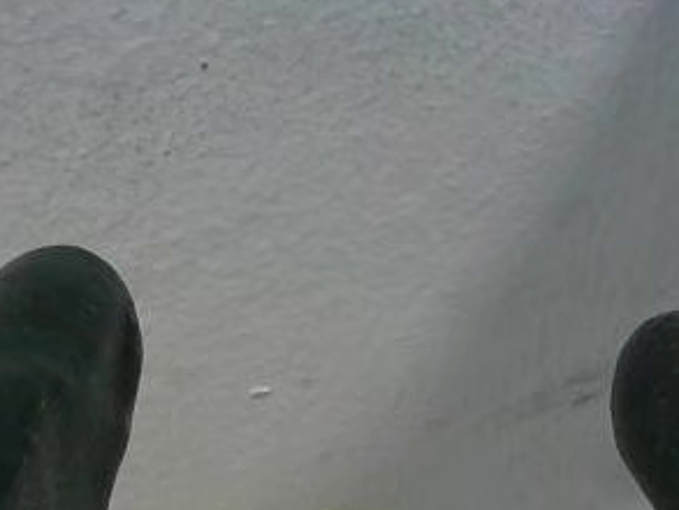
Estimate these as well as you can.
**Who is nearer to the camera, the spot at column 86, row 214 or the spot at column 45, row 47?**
the spot at column 45, row 47

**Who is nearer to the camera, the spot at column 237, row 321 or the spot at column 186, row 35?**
the spot at column 186, row 35

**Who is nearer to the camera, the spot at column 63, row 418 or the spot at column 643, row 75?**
the spot at column 63, row 418

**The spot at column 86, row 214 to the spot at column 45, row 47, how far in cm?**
3.2cm

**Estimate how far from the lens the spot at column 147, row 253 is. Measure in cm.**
17.2cm

